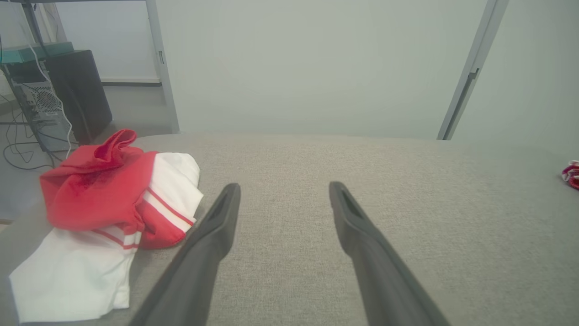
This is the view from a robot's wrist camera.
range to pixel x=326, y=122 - 80.7 cm
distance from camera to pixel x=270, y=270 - 20.5 cm
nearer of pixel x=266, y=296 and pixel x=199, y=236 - pixel x=199, y=236
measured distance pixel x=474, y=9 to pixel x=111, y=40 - 293.7 cm
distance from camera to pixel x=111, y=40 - 222.9 cm
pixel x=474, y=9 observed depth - 64.9 cm
